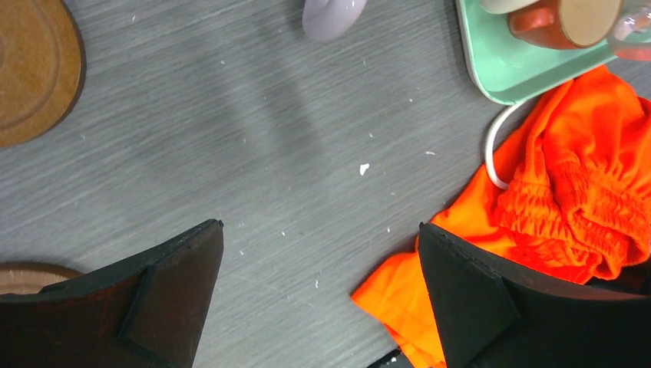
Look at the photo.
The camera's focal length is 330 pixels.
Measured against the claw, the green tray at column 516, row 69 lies right.
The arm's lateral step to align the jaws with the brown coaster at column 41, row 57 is 5.9 inches left.
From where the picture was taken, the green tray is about 11.6 inches away.
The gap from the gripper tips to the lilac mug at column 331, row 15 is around 4.2 inches.
